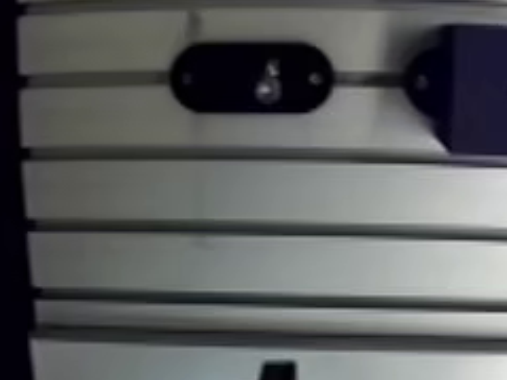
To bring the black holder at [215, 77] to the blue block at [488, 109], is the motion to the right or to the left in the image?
right
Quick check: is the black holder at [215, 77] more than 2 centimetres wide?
Yes
